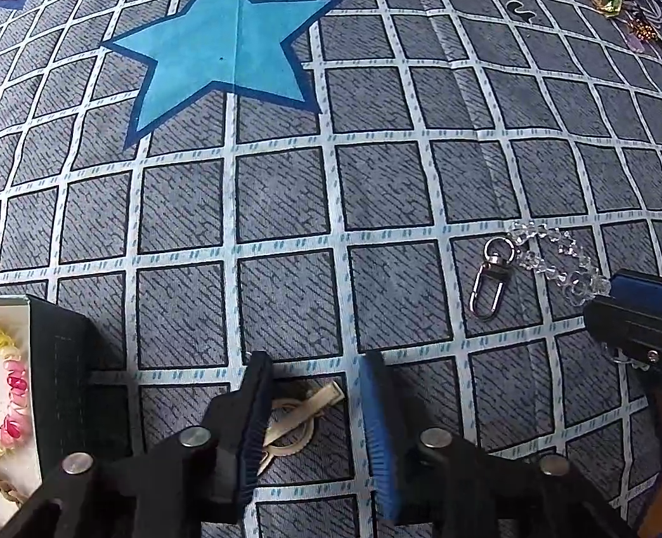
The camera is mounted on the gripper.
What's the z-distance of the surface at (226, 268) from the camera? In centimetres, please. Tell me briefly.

About 13.6 centimeters from the camera.

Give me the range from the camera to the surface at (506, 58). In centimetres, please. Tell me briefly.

It's about 17.2 centimeters away.

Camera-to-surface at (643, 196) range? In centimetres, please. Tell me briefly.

The camera is 15.4 centimeters from the surface at (643, 196).

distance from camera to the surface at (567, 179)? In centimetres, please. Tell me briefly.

Its depth is about 15.2 centimeters.

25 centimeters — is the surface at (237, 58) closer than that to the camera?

Yes

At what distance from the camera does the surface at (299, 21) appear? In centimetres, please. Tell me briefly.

Its depth is about 17.2 centimeters.

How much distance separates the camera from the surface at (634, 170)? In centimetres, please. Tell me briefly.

It's about 15.8 centimeters away.

